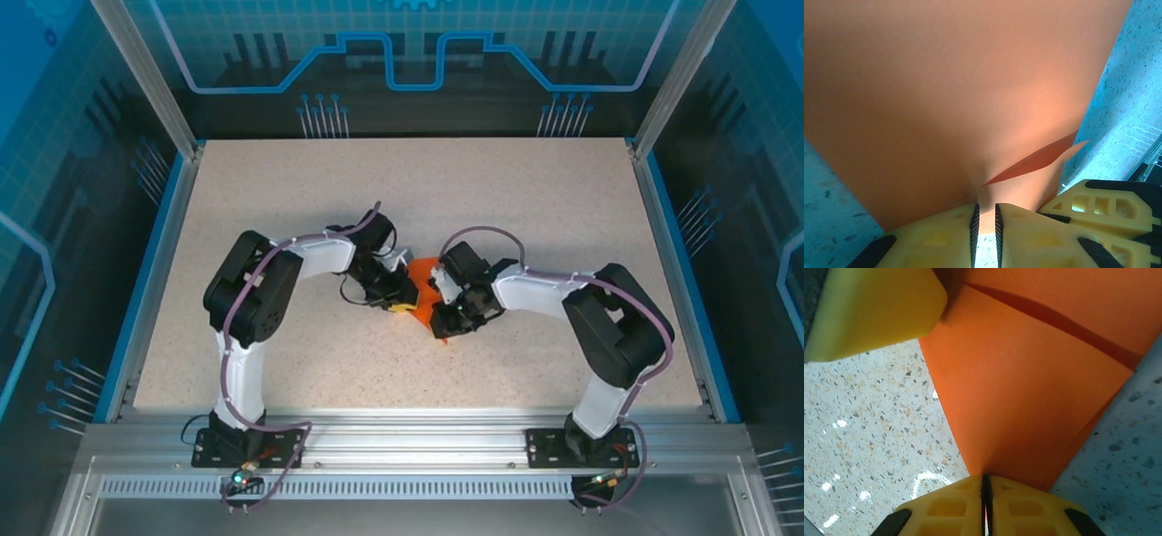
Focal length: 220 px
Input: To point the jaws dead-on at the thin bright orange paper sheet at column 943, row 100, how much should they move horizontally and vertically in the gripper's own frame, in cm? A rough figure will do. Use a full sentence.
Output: In the plane at right angles to the fingers, the tool must move to align with the thin bright orange paper sheet at column 943, row 100 by 1 centimeter to the left and 5 centimeters up.
